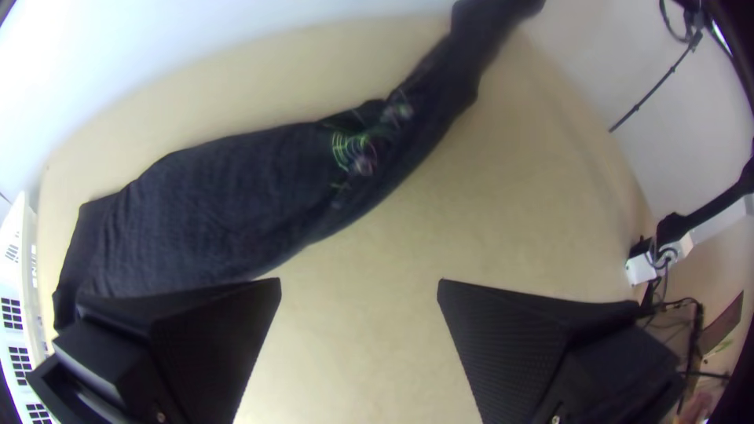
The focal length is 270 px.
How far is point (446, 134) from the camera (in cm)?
33.4
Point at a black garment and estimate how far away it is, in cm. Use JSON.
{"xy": [250, 195], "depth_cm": 23.4}
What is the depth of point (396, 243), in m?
0.270
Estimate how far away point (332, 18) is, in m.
0.494
